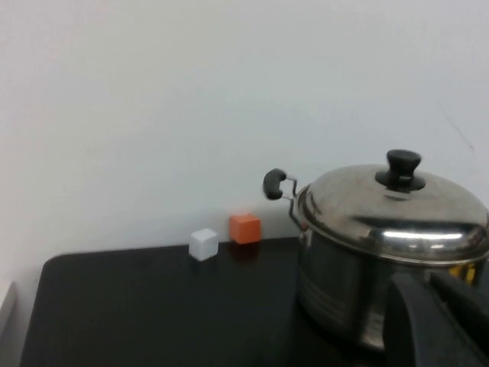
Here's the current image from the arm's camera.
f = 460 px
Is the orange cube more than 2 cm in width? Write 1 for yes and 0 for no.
1
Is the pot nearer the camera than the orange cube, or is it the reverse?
the pot
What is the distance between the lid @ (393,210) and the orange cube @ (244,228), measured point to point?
27.7 cm
